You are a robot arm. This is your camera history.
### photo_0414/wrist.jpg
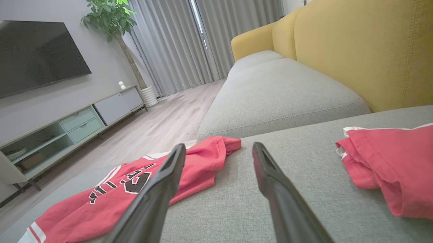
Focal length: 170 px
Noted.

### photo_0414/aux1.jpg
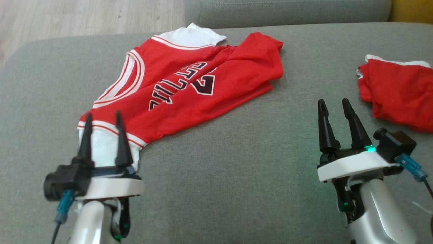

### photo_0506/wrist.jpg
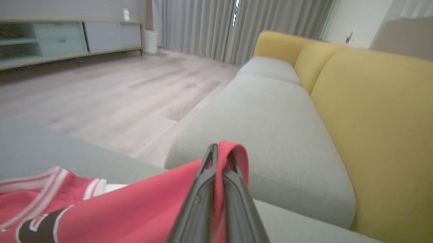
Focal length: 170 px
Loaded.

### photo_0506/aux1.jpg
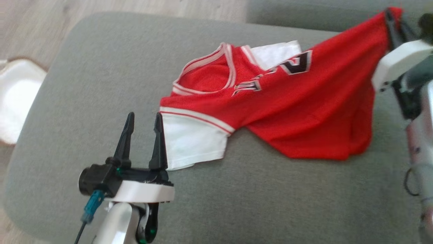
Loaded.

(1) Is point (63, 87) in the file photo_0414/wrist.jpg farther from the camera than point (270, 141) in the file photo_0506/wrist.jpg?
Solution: yes
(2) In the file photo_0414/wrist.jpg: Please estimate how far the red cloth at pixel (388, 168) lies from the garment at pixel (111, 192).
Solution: 0.38m
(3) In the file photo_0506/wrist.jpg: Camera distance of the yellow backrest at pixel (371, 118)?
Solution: 0.53m
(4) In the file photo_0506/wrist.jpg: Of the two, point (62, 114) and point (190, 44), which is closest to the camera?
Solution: point (62, 114)
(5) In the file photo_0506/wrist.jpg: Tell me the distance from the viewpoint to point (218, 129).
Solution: 0.56m
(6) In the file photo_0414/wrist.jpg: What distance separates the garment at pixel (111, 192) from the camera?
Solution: 0.28m
